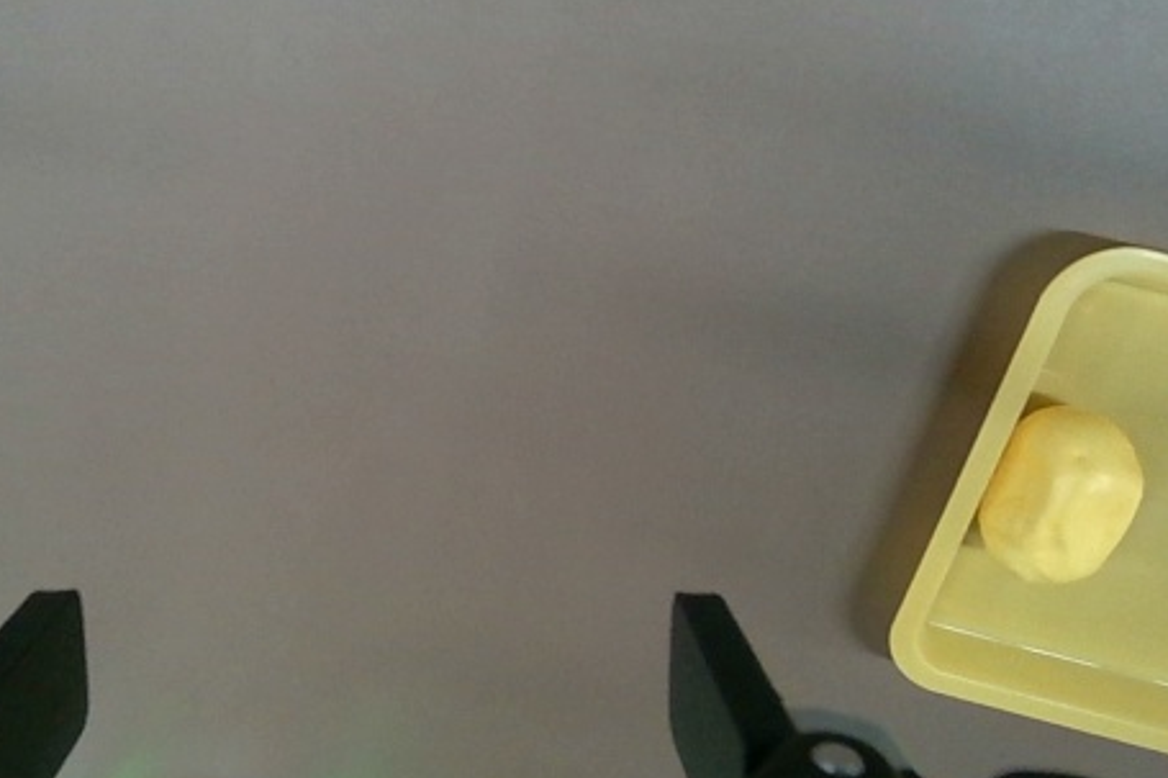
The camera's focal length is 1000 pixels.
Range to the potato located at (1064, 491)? Approximately 18.5 inches
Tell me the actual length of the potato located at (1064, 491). Approximately 3.5 inches
